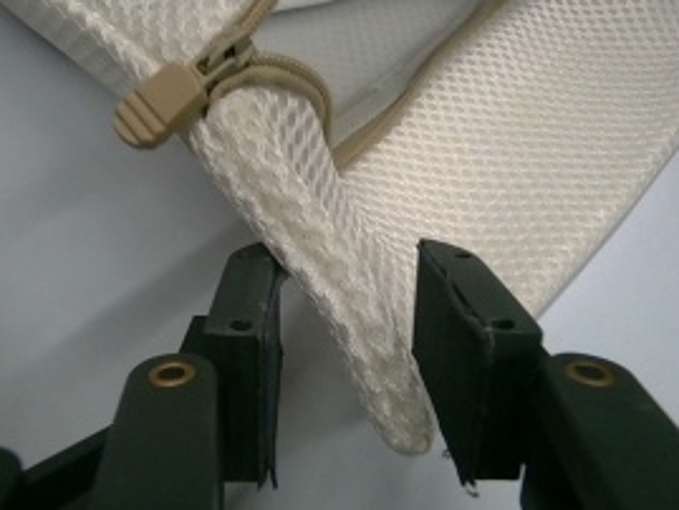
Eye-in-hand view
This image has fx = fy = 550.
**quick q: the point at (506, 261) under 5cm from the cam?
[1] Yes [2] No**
2

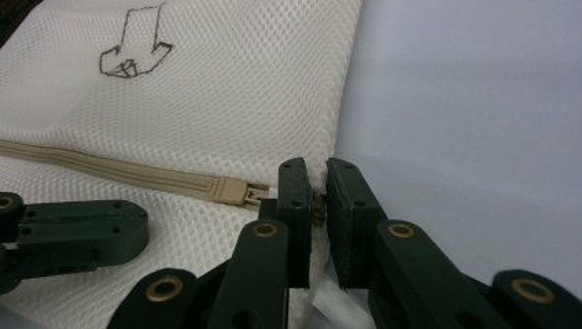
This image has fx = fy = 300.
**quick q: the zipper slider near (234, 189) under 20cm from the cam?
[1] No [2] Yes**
2

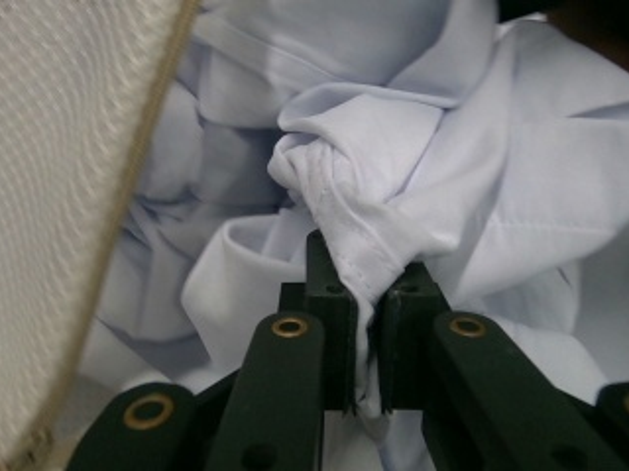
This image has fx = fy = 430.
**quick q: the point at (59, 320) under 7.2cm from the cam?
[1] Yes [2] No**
2

